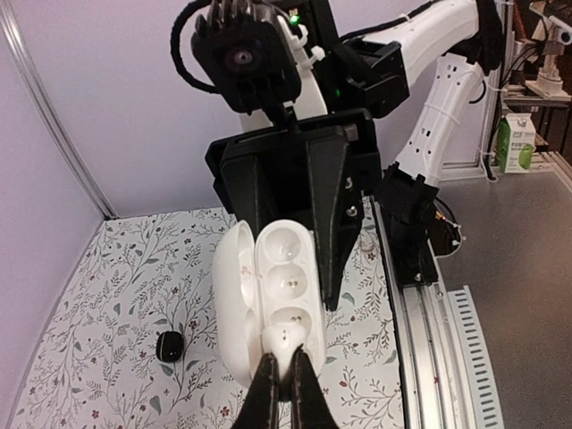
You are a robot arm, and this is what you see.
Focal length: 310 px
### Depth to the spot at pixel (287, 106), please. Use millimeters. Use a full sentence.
The z-distance from the camera to the spot at pixel (287, 106) is 174 mm.

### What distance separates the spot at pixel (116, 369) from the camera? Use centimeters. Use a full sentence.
In camera coordinates, the spot at pixel (116, 369) has a depth of 42.2 cm.

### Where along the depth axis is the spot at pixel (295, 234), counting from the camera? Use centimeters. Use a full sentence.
The depth of the spot at pixel (295, 234) is 11.9 cm.

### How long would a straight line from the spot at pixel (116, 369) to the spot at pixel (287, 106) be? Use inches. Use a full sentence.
The distance from the spot at pixel (116, 369) to the spot at pixel (287, 106) is 20.0 in.

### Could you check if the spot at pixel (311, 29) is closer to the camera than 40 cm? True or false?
True.

